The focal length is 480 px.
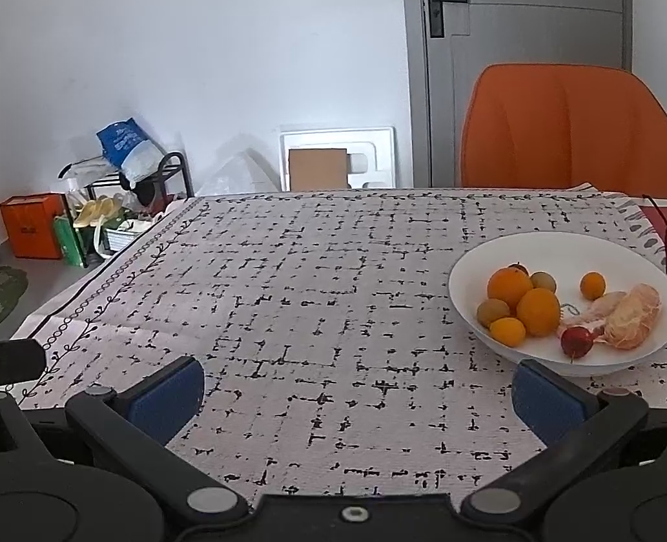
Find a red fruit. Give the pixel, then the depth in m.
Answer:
(576,340), 0.328 m

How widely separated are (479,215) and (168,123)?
1.797 meters

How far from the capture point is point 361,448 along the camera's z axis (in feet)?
0.982

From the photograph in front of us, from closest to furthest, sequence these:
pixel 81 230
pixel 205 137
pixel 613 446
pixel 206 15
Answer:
1. pixel 613 446
2. pixel 206 15
3. pixel 205 137
4. pixel 81 230

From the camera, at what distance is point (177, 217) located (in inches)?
27.10

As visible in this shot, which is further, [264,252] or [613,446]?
[264,252]

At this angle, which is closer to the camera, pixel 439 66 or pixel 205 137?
pixel 439 66

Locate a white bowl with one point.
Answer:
(570, 255)

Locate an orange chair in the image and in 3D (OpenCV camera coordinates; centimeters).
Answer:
[574, 130], at (47.4, -27.5, 83.7)

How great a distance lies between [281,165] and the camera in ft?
6.501

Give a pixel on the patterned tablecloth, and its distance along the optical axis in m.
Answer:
[328,285], 0.473 m

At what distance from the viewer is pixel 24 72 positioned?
6.460 feet

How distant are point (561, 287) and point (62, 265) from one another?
2.453 meters

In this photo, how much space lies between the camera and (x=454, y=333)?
15.39 inches

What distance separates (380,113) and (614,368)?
65.66 inches

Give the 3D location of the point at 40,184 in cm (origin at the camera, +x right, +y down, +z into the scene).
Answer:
(-163.2, -45.6, 228.6)

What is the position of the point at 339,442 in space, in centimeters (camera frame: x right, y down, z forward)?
(0.3, 11.4, 30.7)

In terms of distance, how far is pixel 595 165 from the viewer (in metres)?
0.835

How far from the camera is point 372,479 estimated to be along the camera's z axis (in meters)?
0.276

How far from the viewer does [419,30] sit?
160.2cm

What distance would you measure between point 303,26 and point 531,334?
167.5 centimetres
